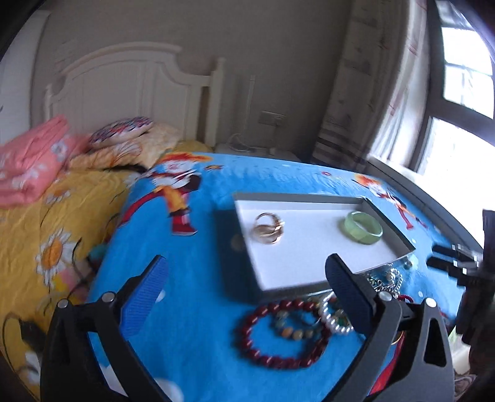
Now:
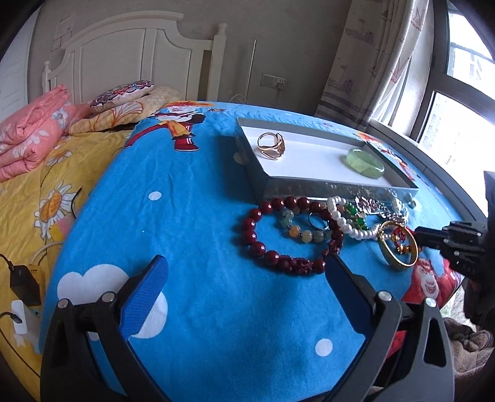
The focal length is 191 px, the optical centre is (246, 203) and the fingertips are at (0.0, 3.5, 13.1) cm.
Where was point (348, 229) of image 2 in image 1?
[335, 330]
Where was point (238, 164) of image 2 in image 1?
[236, 252]
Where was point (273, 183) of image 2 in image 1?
[269, 293]
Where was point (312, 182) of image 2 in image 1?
[305, 286]
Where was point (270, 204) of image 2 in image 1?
[266, 308]
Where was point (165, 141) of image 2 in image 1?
[161, 218]
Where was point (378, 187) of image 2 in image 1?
[372, 269]
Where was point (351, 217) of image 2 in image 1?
[339, 315]
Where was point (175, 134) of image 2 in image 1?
[171, 208]
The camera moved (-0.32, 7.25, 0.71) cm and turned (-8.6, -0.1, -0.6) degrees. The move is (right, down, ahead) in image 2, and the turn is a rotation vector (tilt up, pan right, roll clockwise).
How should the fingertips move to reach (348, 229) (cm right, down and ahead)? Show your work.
Same point in image 1: (335, 330)
Lens distortion: too large to triangulate
Depth by eye ≈ 14.1 cm
Right of the camera ≈ 8.4 cm
Down from the camera ≈ 2.2 cm
From the fingertips = (right, down, depth) - fingertips = (8.4, 2.2, 14.1) - (0.0, 3.5, 13.1) = (8.4, -1.3, 1.0) cm
Would closing now pinch that exact spot? no
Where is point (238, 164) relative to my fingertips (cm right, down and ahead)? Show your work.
Same point in image 1: (236, 252)
Lens distortion: small
Corrected for the turn = (236, 252) rotated by (8.6, 0.1, 0.6) degrees = (236, 222)
Parallax in y = 222 - 164 = 58 px
Pixels from centre = 222 - 203 = 19 px
Depth = (focal length · move down - pixels from centre · move ahead) / parallax = (191 · 7.25 - 19 · 0.71) / 58 = (1384.75 - 13.49) / 58 = 1371.26 / 58 = 23.6 cm
Right of the camera = (x - centre x) · depth / focal length = (238 - 246) · 23.6 / 191 = -1.0 cm
Down from the camera = (y - centre y) · depth / focal length = (164 - 203) · 23.6 / 191 = -4.8 cm
From the fingertips = (right, down, depth) - fingertips = (-1.0, -4.8, 23.6) - (0.0, 3.5, 13.1) = (-1.0, -8.3, 10.5) cm
Would closing now pinch that exact spot? no
